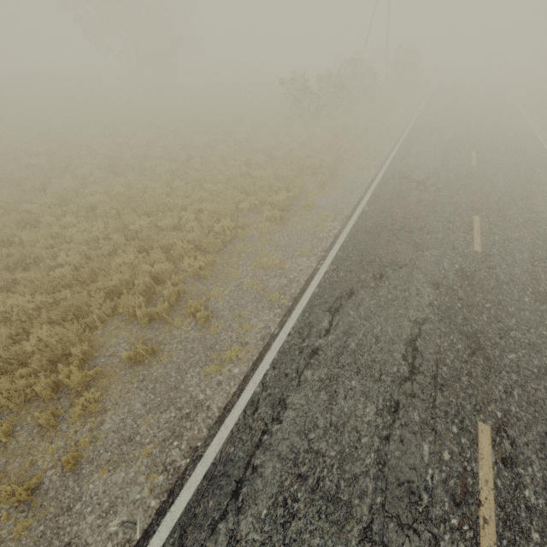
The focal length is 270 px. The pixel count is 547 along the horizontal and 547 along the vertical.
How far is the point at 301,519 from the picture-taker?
11.7 ft

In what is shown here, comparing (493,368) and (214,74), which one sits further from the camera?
(214,74)

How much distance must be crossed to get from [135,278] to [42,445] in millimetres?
3734

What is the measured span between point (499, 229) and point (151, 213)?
11.6 meters

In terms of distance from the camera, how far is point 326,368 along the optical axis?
16.9 ft

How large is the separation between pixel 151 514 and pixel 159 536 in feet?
1.05

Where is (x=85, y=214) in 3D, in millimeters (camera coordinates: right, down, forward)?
(-6772, -2135, 9828)

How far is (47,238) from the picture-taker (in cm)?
845

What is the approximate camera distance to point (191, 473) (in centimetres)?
400

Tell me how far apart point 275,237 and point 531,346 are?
6604 mm

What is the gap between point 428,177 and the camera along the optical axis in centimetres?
1170

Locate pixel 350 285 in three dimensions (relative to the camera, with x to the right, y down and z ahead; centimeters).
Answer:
(193, 31, 682)

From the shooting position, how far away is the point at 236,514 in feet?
11.8

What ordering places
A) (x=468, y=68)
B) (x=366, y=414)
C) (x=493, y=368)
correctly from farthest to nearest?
(x=468, y=68) > (x=493, y=368) > (x=366, y=414)

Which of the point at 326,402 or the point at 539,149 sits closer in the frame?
the point at 326,402

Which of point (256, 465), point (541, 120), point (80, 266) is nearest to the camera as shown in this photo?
point (256, 465)

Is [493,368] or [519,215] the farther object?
[519,215]

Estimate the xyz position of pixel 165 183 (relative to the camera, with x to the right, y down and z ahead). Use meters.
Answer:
(-4.60, -3.84, 11.64)

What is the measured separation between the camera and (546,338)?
5609 mm

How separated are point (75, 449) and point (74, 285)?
14.8 ft

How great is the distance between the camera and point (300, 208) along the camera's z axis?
385 inches
